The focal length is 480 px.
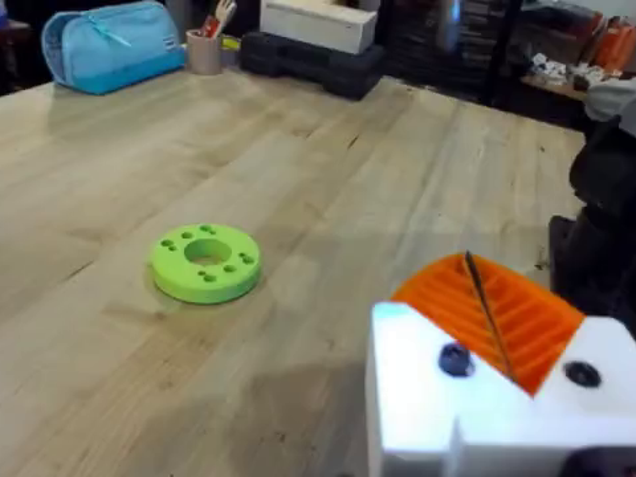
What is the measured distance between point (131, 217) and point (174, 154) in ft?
0.468

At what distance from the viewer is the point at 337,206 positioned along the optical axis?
1.791 ft

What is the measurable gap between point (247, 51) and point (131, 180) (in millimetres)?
449

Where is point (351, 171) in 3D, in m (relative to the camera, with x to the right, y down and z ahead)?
(0.044, -0.086, 0.622)

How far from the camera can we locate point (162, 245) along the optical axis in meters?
0.417

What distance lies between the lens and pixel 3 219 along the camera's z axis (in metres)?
0.451

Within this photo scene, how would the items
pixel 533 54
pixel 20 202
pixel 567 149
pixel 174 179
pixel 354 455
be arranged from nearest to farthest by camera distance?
pixel 354 455
pixel 20 202
pixel 174 179
pixel 567 149
pixel 533 54

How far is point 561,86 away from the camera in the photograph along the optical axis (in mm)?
1600

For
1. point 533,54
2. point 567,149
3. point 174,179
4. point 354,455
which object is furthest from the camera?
point 533,54

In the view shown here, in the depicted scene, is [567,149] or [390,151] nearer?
[390,151]

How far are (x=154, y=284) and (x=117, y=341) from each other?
64mm

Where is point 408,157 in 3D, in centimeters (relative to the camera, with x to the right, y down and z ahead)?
(13.0, -11.6, 68.2)

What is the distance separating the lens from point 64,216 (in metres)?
0.465

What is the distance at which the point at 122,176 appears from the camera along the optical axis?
21.11 inches

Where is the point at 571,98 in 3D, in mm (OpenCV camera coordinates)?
(891, -490, 1642)

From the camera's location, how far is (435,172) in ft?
2.141

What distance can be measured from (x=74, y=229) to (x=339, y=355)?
0.879 ft

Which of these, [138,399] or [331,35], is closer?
[138,399]

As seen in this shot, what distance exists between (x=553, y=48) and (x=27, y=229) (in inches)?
73.59

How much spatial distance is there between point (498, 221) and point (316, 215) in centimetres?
22.3

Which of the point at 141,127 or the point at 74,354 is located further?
the point at 141,127

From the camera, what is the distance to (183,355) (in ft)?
1.148

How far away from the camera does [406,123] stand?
0.788 meters
